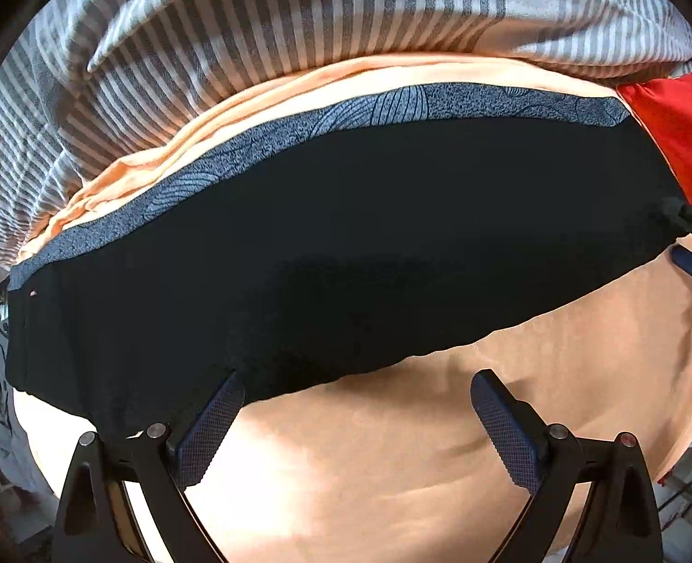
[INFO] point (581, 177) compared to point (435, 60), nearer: Point (581, 177)
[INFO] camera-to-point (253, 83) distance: 198 mm
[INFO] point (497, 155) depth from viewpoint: 161 mm
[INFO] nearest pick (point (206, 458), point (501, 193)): Point (206, 458)
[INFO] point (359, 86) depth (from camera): 202 mm
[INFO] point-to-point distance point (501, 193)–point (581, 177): 85 mm
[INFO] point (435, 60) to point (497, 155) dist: 122 mm
